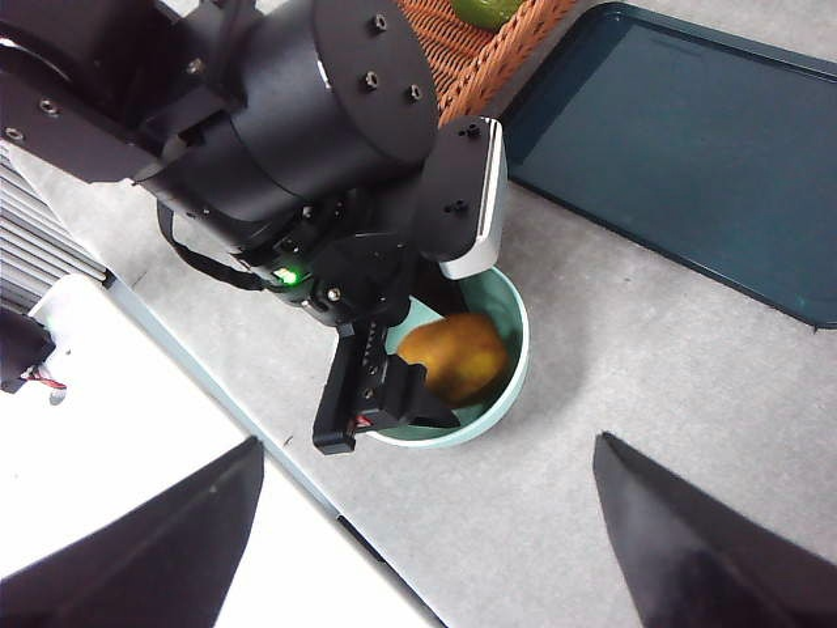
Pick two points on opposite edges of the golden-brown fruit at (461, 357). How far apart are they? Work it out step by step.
Actual size ≈ 5.1 cm
Edges: (432, 323), (491, 390)
Size in pixels = √((491 − 432)² + (390 − 323)²) = 89 px
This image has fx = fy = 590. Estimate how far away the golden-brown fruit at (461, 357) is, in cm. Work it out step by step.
Distance = focal length × actual size ÷ size in pixels = 590 × 5.1 ÷ 89 = 33.8 cm
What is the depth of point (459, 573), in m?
0.34
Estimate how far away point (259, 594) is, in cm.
36.9
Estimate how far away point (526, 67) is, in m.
0.46
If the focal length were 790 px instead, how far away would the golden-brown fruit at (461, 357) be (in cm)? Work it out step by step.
Distance = focal length × actual size ÷ size in pixels = 790 × 5.1 ÷ 89 = 45.3 cm
